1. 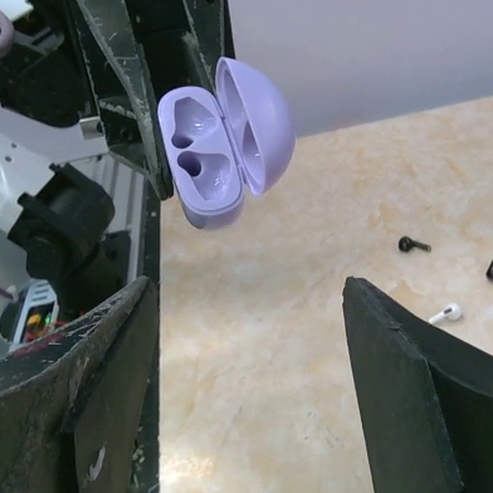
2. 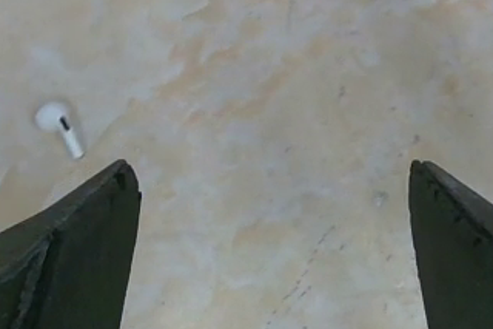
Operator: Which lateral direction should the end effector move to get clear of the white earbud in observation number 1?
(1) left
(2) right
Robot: 1
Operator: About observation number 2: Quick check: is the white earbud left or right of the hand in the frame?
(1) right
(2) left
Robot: 2
